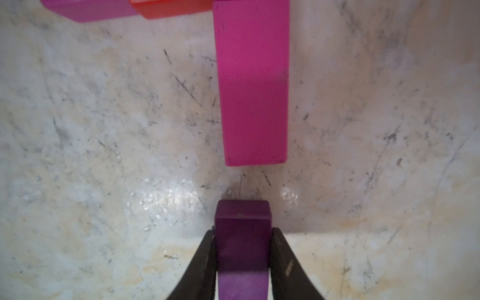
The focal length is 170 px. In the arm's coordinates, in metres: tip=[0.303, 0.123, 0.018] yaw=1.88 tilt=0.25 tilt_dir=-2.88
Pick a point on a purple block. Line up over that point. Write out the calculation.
Purple block: at (242, 215)
Going straight down, the gripper lands at: (241, 244)
Gap right in the image: about 0.000 m
Gap up in the image: about 0.019 m
Image right, in the arm's axes = (cos(yaw), sin(yaw)) = (cos(1.88), sin(1.88)) = (-0.304, 0.953)
Image up, in the arm's axes = (-sin(yaw), cos(yaw)) = (-0.953, -0.304)
Move = gap right * image right + gap up * image up = 0.000 * (-0.304, 0.953) + 0.019 * (-0.953, -0.304) = (-0.018, -0.006) m
Target = tip + move = (0.303, 0.123) + (-0.018, -0.006) = (0.285, 0.117) m
Length of the move = sqrt((-0.018)^2 + (-0.006)^2) = 0.019 m
Lined up before the move (within 0.02 m)? 0.019 < 0.02, so yes
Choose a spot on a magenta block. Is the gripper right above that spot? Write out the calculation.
Magenta block: at (253, 82)
Going straight down, the gripper lands at: (241, 244)
Gap right in the image: about 0.003 m
Gap up in the image: about 0.080 m
Image right, in the arm's axes = (cos(yaw), sin(yaw)) = (cos(1.88), sin(1.88)) = (-0.304, 0.953)
Image up, in the arm's axes = (-sin(yaw), cos(yaw)) = (-0.953, -0.304)
Move = gap right * image right + gap up * image up = 0.003 * (-0.304, 0.953) + 0.080 * (-0.953, -0.304) = (-0.077, -0.021) m
Target = tip + move = (0.303, 0.123) + (-0.077, -0.021) = (0.226, 0.102) m
Length of the move = sqrt((-0.077)^2 + (-0.021)^2) = 0.080 m
Lined up (within 0.02 m)? 0.080 >= 0.02, so no
